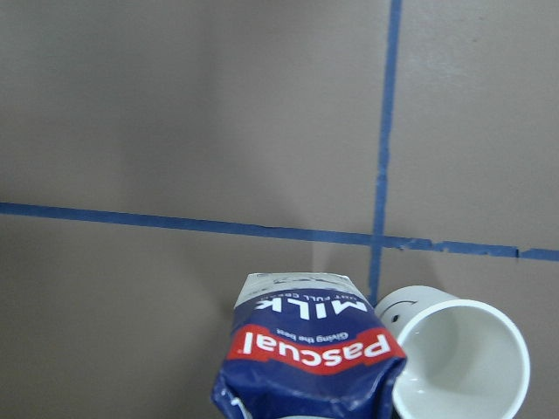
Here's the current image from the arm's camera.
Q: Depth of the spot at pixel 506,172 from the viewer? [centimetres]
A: About 35.8 centimetres.
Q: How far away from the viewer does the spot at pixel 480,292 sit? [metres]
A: 0.355 metres.
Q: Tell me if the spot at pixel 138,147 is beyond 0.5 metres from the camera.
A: no
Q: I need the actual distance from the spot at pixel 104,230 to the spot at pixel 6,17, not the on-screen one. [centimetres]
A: Roughly 20.2 centimetres in a straight line.
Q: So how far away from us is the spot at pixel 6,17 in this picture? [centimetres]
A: It's roughly 34.6 centimetres from the lens.
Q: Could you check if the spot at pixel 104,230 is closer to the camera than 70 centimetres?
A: yes
